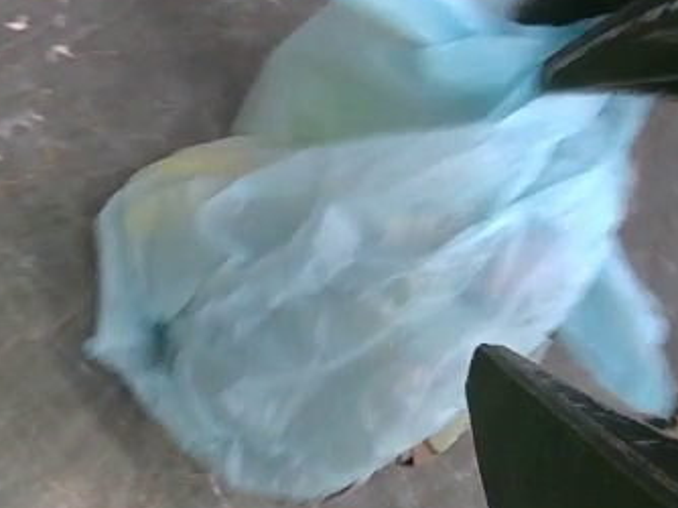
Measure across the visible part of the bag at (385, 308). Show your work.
Actual size ≈ 19.6 cm
Endpoints: (294, 498), (520, 28)
Size in the image = √((520 - 294)² + (498 - 28)²) = 522 px
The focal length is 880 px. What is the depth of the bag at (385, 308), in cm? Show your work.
Depth = focal length · actual size / size in the image = 880 · 19.6 / 522 = 33.0 cm
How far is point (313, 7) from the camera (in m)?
0.536
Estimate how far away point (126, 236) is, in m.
0.371
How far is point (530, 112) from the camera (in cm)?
30.4
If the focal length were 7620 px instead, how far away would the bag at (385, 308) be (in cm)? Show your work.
Depth = focal length · actual size / size in the image = 7620 · 19.6 / 522 = 286.1 cm
